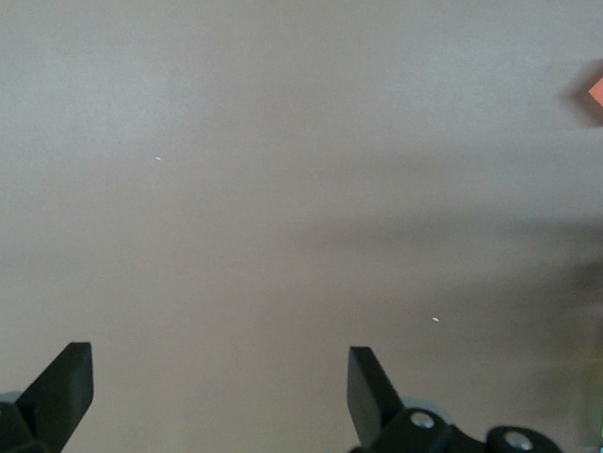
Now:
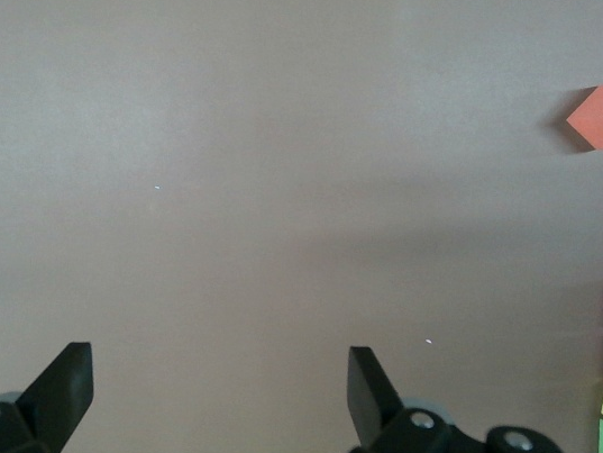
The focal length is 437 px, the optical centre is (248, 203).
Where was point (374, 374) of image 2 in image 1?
on the gripper
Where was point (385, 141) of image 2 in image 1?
[397, 112]
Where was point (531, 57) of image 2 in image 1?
[555, 24]
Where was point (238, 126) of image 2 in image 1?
[243, 95]
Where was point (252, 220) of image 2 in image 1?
[256, 194]
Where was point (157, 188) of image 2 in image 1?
[158, 159]
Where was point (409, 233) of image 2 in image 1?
[418, 208]
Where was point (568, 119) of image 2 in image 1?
[590, 91]
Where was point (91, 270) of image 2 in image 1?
[90, 243]
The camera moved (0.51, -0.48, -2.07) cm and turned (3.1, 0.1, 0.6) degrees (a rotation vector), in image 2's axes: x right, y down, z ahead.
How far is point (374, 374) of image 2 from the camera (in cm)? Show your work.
Match in image 1: it moves with the camera, so can't triangulate
Depth by eye ~ 12.8 cm
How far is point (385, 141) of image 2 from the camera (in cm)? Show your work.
Match in image 1: (397, 112)
Lens distortion: small
Without the rotation = (397, 112) rotated by (-3.1, -0.1, -0.6) degrees = (394, 135)
Parallax in x = 394 - 385 = 9 px, too small to triangulate
Depth by eye ~ 58.1 cm
